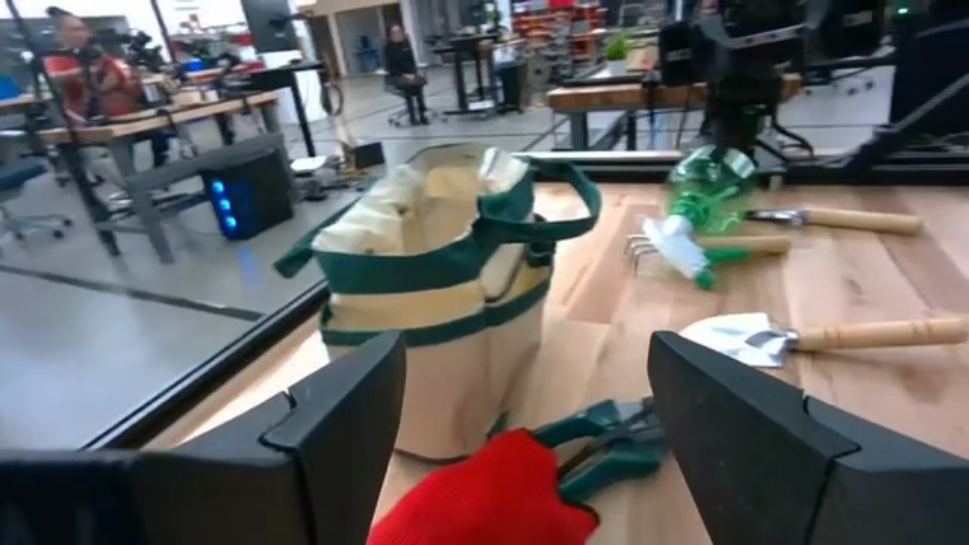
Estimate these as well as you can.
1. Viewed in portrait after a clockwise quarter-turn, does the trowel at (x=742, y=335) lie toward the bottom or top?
bottom
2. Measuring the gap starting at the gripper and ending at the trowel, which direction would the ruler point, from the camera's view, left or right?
right
